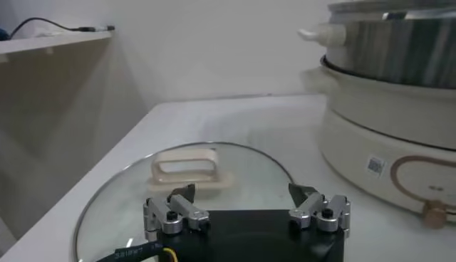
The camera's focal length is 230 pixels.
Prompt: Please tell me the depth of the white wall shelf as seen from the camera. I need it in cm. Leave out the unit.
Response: 60.2

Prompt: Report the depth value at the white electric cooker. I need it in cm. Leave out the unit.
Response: 22.0

